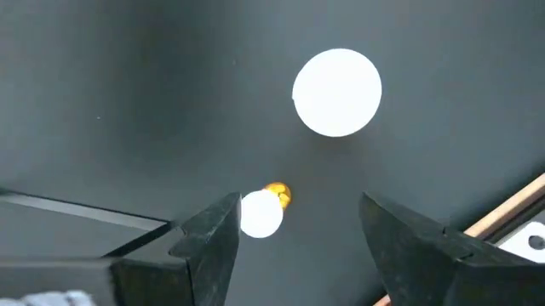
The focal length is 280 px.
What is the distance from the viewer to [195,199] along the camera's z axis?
22.9 cm

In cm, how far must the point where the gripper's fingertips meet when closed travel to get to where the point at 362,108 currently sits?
6.1

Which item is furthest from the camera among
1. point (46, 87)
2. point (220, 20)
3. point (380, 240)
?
point (46, 87)

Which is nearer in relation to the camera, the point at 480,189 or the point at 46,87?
the point at 480,189

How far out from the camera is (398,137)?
19.6 cm

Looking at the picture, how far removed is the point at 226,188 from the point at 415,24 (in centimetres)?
18.5

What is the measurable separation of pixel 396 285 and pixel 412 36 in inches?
6.91

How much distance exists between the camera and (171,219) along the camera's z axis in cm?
23.5

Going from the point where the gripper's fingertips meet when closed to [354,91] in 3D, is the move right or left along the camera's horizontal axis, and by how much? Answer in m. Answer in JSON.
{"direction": "right", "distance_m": 0.030}

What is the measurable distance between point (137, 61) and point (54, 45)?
0.300 ft

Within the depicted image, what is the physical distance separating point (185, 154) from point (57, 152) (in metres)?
0.13

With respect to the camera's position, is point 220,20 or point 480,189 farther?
point 220,20

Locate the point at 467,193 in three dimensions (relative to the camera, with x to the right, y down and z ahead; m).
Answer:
(0.133, 0.027, 0.188)

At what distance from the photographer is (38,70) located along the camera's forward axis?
0.850 feet

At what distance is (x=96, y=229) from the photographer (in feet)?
0.82

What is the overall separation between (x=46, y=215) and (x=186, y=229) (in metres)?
0.28

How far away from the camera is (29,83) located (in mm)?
262

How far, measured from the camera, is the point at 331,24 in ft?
0.67

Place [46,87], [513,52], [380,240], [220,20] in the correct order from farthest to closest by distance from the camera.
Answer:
[46,87]
[220,20]
[513,52]
[380,240]

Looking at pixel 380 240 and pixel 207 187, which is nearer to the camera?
pixel 380 240

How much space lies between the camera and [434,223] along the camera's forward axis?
75 mm

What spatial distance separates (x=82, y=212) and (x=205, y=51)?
0.19 metres

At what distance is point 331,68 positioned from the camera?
0.14 meters

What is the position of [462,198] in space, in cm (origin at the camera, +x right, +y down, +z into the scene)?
(13.1, 3.1, 18.8)

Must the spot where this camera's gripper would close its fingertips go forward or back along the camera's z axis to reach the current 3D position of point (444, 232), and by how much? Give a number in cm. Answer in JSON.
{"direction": "back", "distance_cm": 4.0}

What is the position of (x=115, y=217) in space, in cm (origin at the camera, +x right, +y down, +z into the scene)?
(-14.2, 5.7, 24.5)

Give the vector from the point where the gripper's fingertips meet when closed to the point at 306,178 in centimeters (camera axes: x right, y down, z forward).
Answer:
(1.5, 0.1, 10.1)
